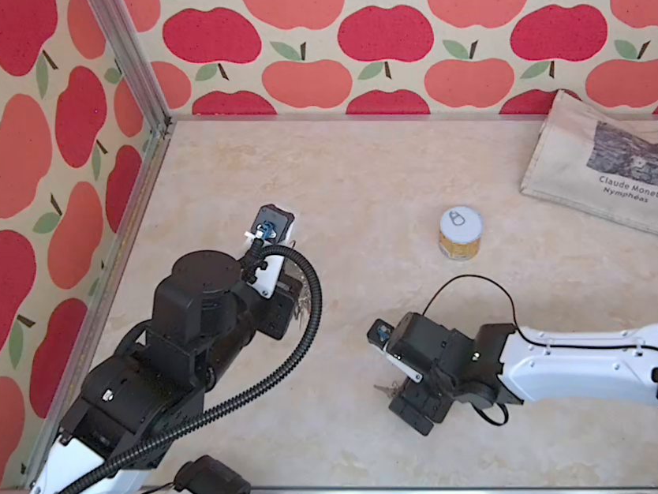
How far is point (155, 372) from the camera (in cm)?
48.2
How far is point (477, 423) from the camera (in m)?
0.841
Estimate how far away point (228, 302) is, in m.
0.491
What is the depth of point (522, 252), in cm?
103.1
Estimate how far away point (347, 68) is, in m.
1.194
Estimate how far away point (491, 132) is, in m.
1.227
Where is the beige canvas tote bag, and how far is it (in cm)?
(574, 158), 106.0 cm
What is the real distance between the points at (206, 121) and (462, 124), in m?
0.557
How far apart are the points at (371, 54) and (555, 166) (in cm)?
42.6
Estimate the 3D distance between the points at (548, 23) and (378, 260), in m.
0.554
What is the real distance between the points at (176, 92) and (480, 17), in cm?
66.1
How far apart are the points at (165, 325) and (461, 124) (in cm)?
85.1
